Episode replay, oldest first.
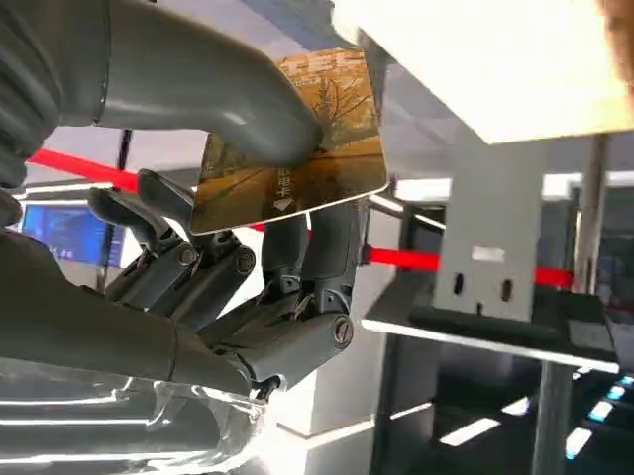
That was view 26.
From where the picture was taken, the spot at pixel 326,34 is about 6 feet away.
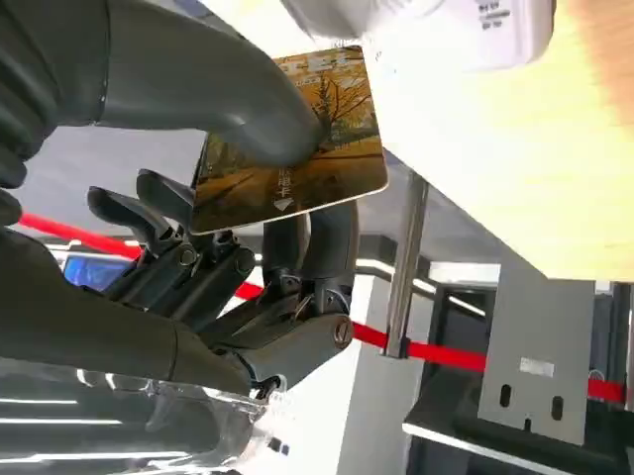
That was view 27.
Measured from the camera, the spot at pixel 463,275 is 12 feet away.
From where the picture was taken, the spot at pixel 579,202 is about 1 foot away.
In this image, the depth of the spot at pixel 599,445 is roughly 3 feet.
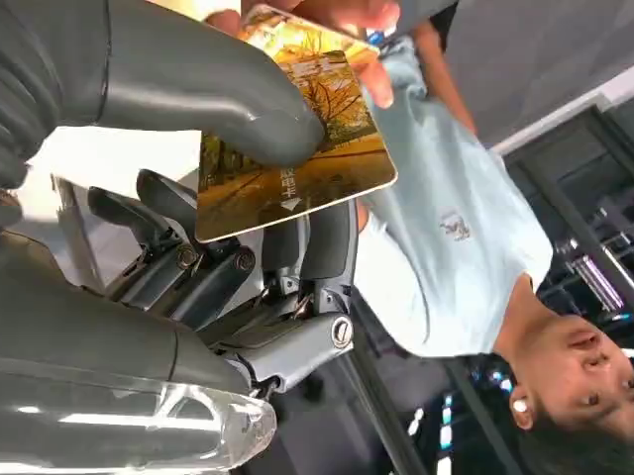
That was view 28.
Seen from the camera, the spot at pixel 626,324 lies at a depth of 10 feet.
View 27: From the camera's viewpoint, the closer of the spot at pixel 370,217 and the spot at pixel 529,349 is the spot at pixel 529,349.
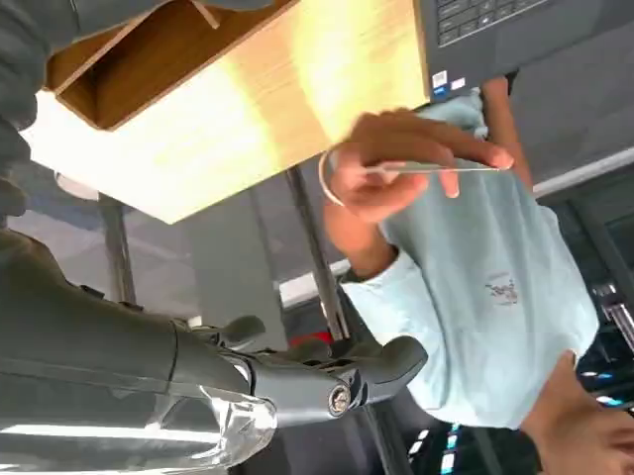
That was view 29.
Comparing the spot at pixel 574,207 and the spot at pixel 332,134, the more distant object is the spot at pixel 574,207.
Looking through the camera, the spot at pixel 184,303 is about 11 feet away.
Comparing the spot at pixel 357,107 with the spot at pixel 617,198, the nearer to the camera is the spot at pixel 357,107.
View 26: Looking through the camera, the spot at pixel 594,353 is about 3 feet away.
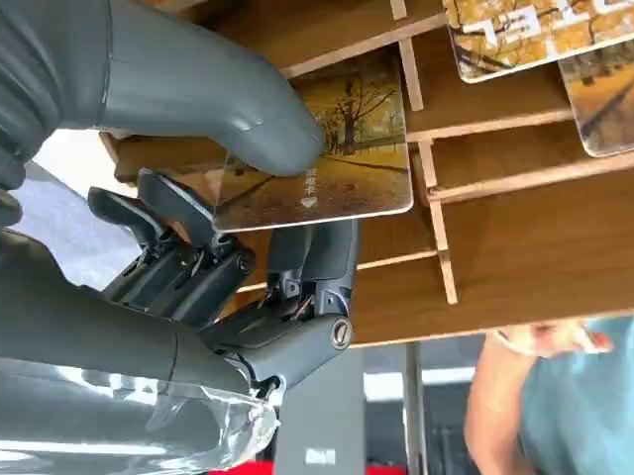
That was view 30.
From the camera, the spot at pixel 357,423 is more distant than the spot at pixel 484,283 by 3 feet.
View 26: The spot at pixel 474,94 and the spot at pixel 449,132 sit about 7 feet from each other.
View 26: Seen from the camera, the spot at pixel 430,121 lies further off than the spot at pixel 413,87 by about 1 foot.
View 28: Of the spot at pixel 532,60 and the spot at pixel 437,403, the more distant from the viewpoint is the spot at pixel 437,403.
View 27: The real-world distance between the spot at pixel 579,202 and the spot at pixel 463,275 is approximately 11 feet.
